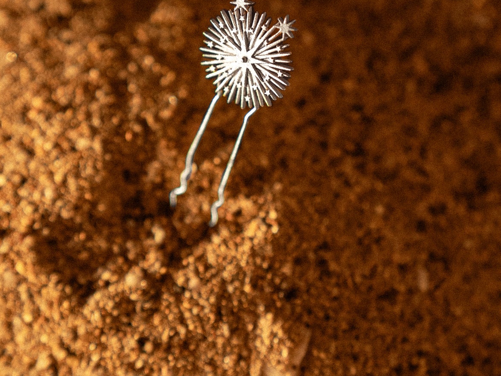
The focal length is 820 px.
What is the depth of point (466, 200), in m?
0.284
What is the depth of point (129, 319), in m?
0.236
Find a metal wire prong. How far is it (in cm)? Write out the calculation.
Position in the image: (228, 171)
Opposite edges: (209, 226), (254, 106)
Size in pixels = √((254 − 209)² + (226 − 106)²) = 128 px
Real size ≈ 3.7 cm
Distance from the camera = focal length × real size ÷ size in pixels = 820 × 3.7 ÷ 128 = 23.7 cm
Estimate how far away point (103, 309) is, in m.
0.234
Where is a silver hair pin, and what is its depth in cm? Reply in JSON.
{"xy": [241, 73], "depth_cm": 20.3}
